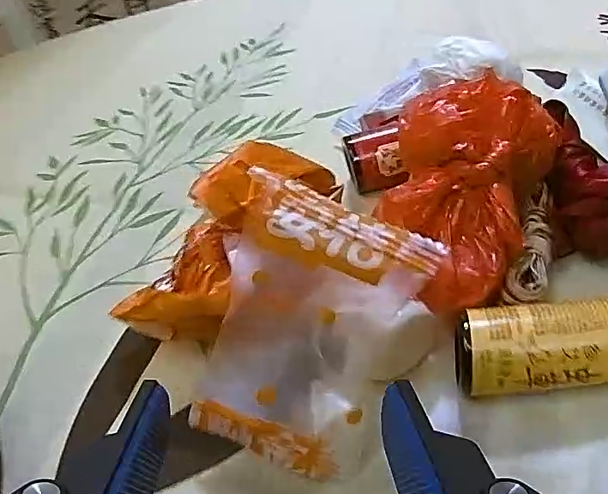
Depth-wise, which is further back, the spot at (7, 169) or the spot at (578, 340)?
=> the spot at (7, 169)
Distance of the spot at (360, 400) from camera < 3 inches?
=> no
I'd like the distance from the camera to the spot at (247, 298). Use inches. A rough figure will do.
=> 5 inches
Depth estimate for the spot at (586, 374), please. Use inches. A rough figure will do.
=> 5 inches
